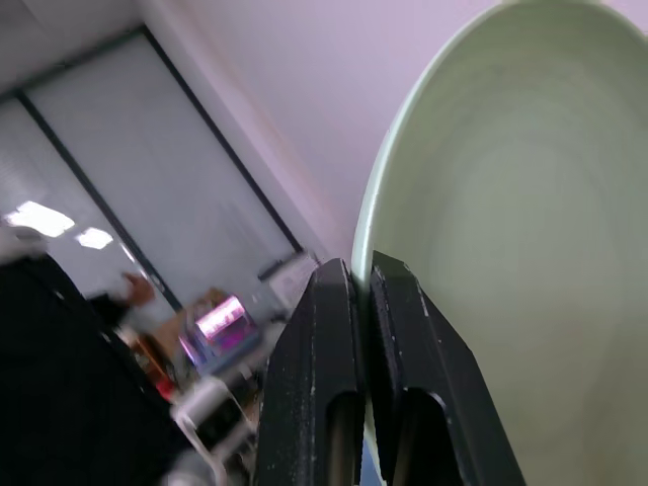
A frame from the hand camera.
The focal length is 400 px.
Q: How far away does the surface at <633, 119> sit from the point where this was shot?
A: About 5.9 in
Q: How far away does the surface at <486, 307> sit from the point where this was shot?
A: About 5.0 in
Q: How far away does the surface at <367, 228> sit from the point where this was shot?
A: About 3.3 in
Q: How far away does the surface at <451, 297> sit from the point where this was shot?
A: About 4.8 in
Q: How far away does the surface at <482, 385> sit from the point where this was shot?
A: About 2.5 in
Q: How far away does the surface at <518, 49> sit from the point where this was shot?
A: About 4.8 in
